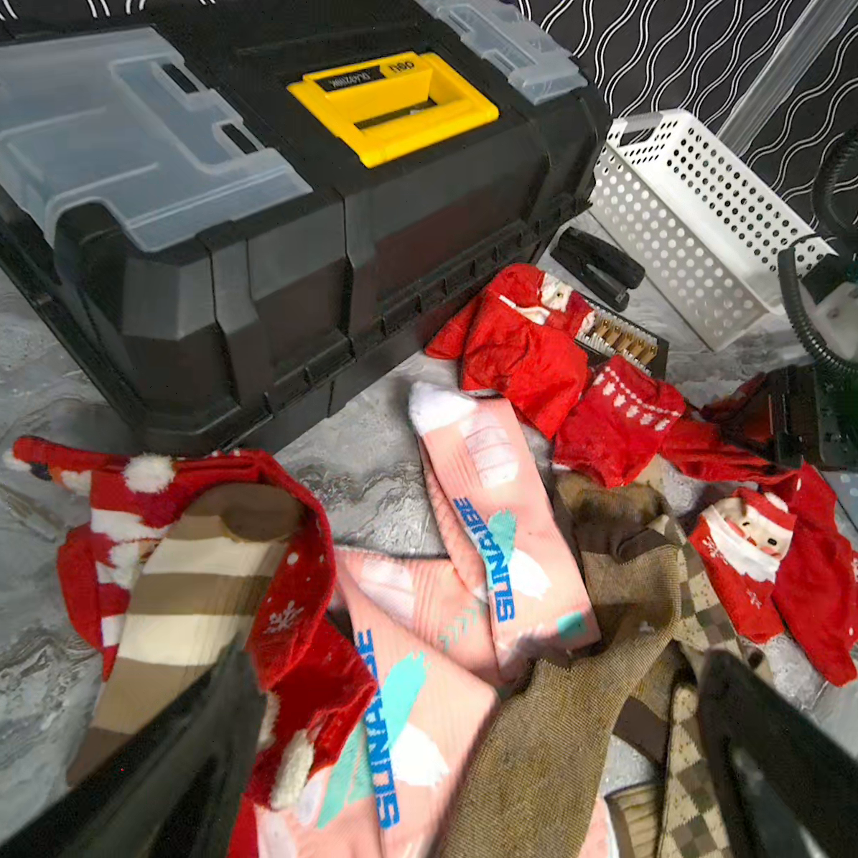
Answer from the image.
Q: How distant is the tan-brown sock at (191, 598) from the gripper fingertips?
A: It's 23.8 cm.
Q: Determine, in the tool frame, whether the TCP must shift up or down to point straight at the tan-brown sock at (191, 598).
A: It's down in the gripper's frame.
